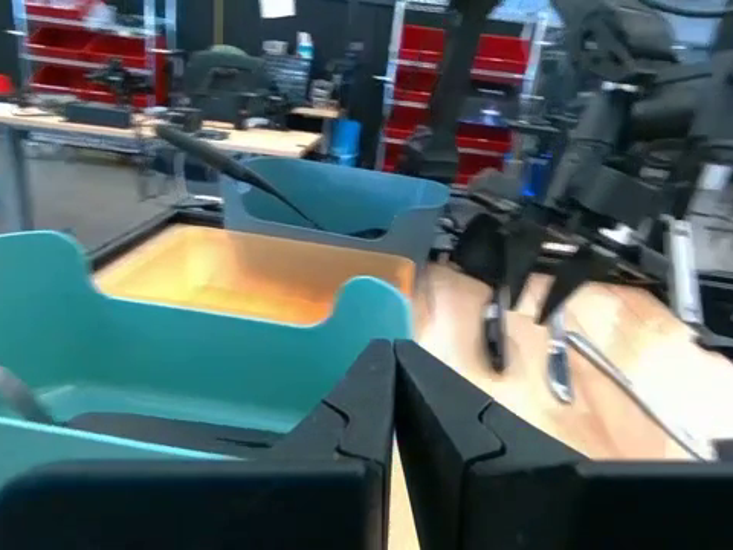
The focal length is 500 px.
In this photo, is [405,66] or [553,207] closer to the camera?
[553,207]

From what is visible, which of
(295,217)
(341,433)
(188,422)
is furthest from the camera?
(295,217)

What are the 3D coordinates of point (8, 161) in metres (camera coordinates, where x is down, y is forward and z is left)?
(-0.591, 2.482, 1.859)

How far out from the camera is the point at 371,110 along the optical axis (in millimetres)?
3628

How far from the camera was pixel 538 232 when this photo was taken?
42.1cm

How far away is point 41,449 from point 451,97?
62.2 cm

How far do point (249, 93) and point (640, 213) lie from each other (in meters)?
2.579

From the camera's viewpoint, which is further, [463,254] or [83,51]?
[83,51]

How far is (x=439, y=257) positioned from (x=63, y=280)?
52.9 centimetres

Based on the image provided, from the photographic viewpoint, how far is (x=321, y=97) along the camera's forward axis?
356.4cm

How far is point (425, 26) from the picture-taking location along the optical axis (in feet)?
11.471

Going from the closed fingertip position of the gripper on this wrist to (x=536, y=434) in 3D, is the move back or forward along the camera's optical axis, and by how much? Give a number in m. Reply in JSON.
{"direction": "back", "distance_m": 0.044}

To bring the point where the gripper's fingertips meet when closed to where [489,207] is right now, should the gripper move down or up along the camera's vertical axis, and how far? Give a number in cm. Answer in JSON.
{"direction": "up", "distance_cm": 8.2}

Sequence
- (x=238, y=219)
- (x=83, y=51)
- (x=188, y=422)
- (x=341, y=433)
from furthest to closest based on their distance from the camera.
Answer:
1. (x=83, y=51)
2. (x=238, y=219)
3. (x=188, y=422)
4. (x=341, y=433)

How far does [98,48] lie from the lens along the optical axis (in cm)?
338.0

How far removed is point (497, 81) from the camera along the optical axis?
3.556 metres

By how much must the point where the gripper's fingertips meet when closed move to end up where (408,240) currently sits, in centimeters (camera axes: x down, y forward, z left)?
(-5.8, 44.1, -4.0)

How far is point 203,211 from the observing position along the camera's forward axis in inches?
30.87

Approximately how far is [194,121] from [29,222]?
3.907 ft

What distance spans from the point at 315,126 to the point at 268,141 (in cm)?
129.0

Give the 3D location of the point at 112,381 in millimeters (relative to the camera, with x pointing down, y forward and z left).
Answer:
(79, 361, 190)

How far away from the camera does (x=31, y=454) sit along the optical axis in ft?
0.574

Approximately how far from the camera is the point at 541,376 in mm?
476

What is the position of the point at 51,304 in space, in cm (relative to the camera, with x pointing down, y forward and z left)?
(2.1, 33.5, 22.0)

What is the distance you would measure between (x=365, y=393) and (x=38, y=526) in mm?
49

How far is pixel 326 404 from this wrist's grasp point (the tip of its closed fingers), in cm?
3.8
